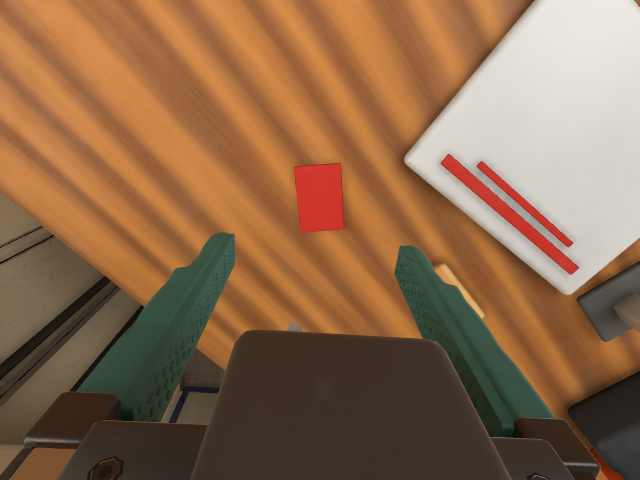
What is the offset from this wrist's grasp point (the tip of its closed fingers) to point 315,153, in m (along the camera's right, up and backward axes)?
(-0.002, 0.079, -0.111)

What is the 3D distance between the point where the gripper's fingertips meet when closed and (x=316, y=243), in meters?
0.143

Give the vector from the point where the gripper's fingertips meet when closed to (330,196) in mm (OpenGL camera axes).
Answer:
(11, 45, -122)

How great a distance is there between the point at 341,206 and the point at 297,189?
0.041 meters

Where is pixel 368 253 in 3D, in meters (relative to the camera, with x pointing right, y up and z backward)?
(0.046, -0.013, -0.316)

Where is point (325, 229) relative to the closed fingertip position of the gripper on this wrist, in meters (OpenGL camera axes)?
(0.007, 0.017, -0.134)

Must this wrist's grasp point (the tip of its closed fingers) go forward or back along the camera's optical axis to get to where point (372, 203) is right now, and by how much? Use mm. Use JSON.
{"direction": "forward", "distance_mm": 129}

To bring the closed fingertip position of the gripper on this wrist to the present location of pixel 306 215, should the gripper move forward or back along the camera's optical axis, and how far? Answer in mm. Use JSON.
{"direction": "forward", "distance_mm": 129}

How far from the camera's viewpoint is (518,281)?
330mm

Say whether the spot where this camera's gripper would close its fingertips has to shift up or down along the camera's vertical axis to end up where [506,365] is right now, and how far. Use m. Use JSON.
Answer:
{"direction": "down", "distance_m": 0.027}

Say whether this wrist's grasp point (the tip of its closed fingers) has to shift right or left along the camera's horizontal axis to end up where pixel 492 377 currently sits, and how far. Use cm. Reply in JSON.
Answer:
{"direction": "right", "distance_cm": 4.7}

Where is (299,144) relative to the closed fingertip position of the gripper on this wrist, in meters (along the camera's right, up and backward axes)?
(-0.015, 0.086, -0.108)

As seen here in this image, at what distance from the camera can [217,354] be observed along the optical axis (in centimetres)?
36.0

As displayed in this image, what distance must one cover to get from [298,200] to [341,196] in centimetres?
3.8

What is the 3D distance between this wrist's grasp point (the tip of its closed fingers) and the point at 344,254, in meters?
0.150

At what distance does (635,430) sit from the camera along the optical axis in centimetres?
34.1

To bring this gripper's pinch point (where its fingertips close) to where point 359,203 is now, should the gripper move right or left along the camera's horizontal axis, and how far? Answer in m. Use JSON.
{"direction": "right", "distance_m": 0.037}

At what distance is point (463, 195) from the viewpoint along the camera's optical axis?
283 millimetres

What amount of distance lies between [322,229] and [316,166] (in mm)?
57

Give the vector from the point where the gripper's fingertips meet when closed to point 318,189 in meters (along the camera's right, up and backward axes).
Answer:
(0.000, 0.051, -0.120)
